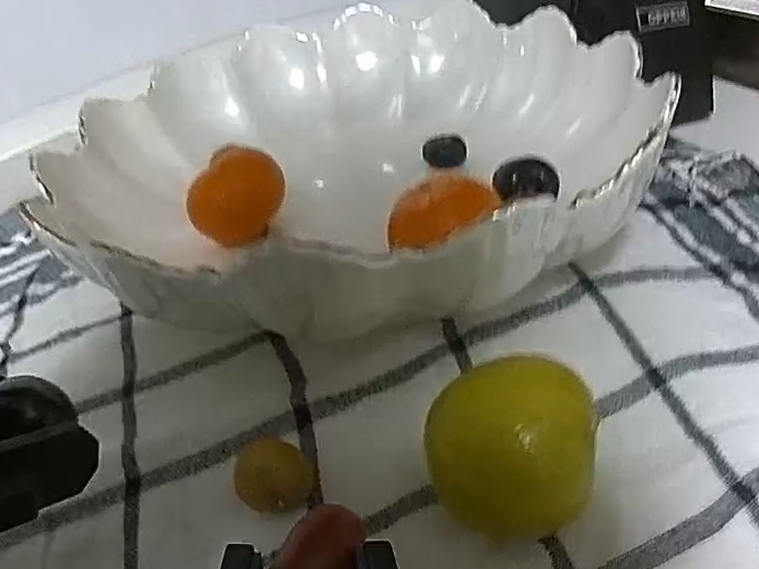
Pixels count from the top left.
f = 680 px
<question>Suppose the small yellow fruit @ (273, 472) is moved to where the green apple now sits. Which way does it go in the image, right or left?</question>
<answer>right</answer>
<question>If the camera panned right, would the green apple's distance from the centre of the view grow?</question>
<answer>no</answer>
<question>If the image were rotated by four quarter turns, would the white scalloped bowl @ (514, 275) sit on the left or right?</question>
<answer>right</answer>
